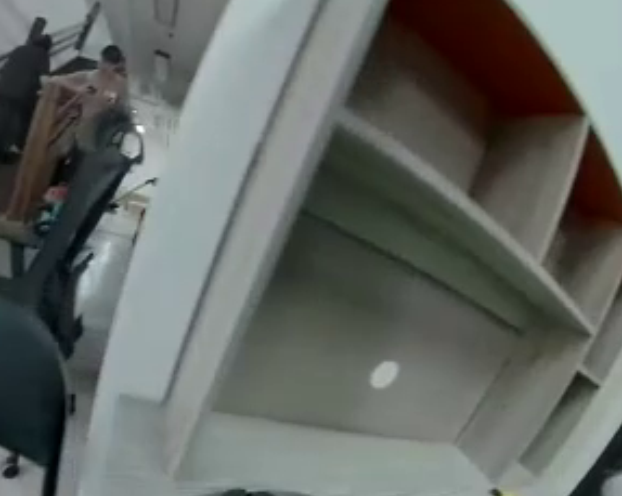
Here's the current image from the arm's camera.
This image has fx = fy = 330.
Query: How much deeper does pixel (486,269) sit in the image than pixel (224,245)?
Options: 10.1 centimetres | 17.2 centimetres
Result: 17.2 centimetres
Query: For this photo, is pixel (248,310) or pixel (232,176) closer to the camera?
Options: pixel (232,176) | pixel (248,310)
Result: pixel (248,310)
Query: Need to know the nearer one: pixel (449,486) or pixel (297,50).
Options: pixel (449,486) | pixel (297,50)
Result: pixel (297,50)
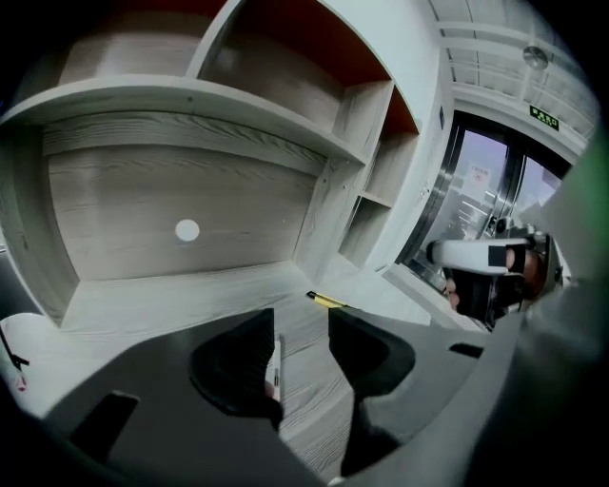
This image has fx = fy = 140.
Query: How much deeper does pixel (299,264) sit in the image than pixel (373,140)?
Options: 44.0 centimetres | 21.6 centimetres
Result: 21.6 centimetres
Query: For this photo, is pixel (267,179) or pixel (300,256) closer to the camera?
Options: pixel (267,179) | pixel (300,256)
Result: pixel (267,179)
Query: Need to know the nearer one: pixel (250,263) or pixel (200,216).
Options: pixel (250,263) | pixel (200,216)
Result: pixel (200,216)
